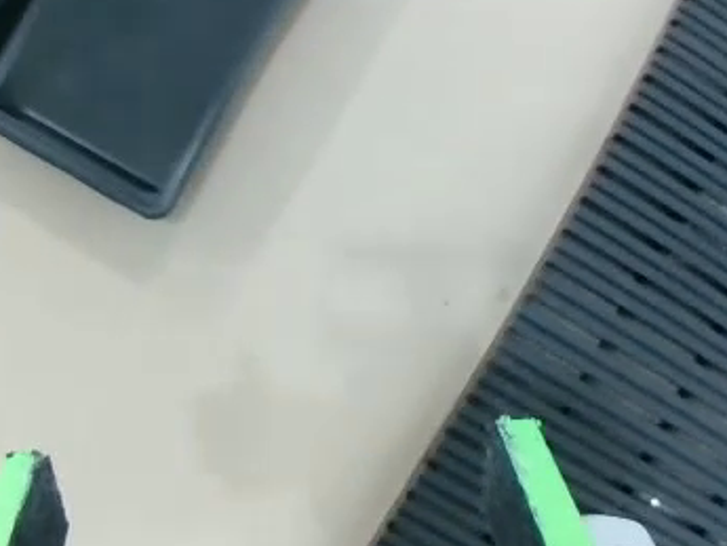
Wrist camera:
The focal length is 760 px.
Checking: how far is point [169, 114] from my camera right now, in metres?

Looks like 0.337 metres.

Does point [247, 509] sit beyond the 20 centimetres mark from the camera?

yes

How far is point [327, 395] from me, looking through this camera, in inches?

Around 13.1 inches.

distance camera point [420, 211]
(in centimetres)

Depth: 33.6 centimetres.

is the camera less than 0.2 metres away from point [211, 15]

no

